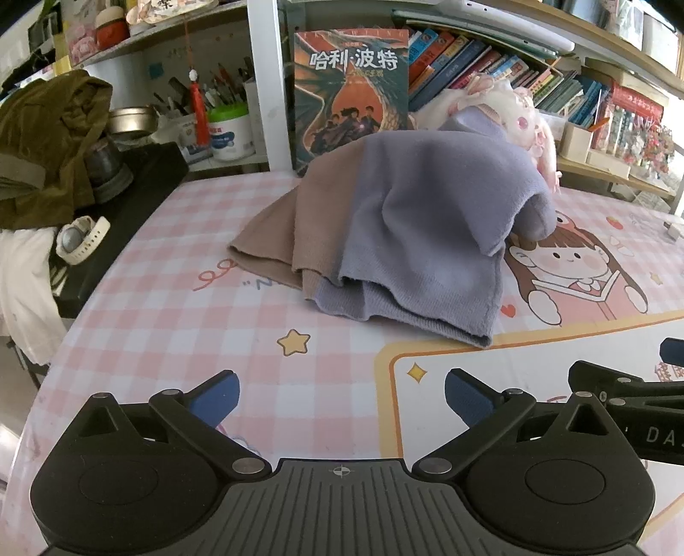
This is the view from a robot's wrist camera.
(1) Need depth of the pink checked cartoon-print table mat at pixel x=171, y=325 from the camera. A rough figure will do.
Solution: 10 inches.
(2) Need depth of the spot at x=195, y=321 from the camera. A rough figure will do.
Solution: 10 inches.
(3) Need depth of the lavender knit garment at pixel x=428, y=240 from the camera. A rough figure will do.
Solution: 11 inches.
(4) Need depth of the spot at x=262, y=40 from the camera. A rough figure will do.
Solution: 13 inches.
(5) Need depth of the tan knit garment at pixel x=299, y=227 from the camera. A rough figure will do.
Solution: 12 inches.
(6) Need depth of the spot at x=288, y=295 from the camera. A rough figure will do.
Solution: 11 inches.
